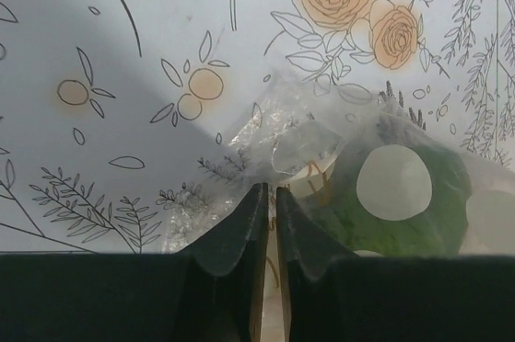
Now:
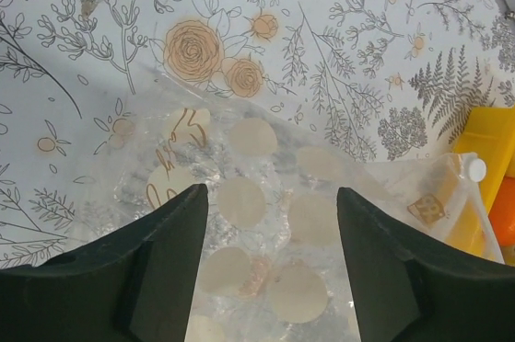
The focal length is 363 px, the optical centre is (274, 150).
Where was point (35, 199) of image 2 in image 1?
[41, 184]
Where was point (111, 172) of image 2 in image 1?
[173, 155]
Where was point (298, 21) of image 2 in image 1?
out of view
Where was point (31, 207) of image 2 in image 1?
[33, 197]
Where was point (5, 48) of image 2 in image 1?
out of view
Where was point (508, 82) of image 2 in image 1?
out of view
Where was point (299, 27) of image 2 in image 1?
out of view
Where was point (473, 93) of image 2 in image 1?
out of view
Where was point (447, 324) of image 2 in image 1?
on the gripper
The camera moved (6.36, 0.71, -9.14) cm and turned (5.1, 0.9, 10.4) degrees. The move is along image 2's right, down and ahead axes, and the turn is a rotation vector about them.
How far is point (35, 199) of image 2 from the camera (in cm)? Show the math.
Match in image 1: (41, 184)
Lens distortion: small
Corrected for the turn = (41, 184) rotated by (-5.1, -0.9, -10.4) degrees = (42, 261)
Shift in y = 261 − 199 = 62 px
Pixels from centre = 261 − 150 = 111 px
Depth = (focal length × move down − pixels from centre × move ahead) / shift = (363 × 0.71 − 111 × (-9.14)) / 62 = (257.73 − (-1014.54)) / 62 = 1272.27 / 62 = 20.5 cm
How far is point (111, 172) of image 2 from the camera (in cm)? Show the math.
Match in image 1: (173, 155)
Lens distortion: small
Corrected for the turn = (173, 155) rotated by (-5.1, -0.9, -10.4) degrees = (172, 206)
Shift in x = 172 − 111 = 61 px
Pixels from centre = 172 − 274 = -102 px
Depth = (focal length × move right − pixels from centre × move ahead) / shift = (363 × 6.36 − (-102) × (-9.14)) / 61 = (2308.68 − 932.28) / 61 = 1376.4 / 61 = 22.6 cm
